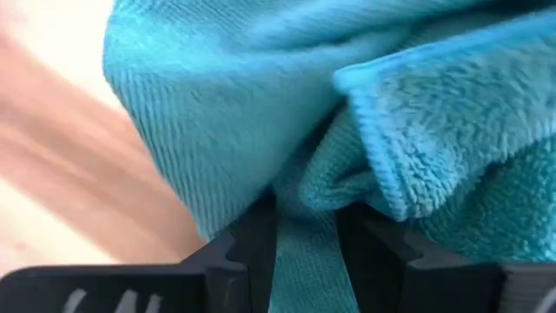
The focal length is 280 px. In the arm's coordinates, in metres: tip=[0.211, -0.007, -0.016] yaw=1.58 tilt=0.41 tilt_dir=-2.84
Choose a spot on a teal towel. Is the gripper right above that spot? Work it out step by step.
Teal towel: pixel (303, 235)
Going straight down, the gripper lands at: (307, 205)
Gap right in the image ≈ -0.001 m
Gap up in the image ≈ -0.008 m
Image right, in the arm's axes = (cos(yaw), sin(yaw)) = (cos(1.58), sin(1.58)) = (-0.009, 1.000)
Image up, in the arm's axes = (-sin(yaw), cos(yaw)) = (-1.000, -0.009)
Move = gap right · image right + gap up · image up = -0.001 · (-0.009, 1.000) + (-0.008) · (-1.000, -0.009) = (0.008, -0.001) m
Target = tip + move = (0.211, -0.007) + (0.008, -0.001) = (0.219, -0.008) m
Length of the move = √(0.008² + (-0.001)²) = 0.008 m
Lined up (within 0.02 m)? 0.008 < 0.02, so yes
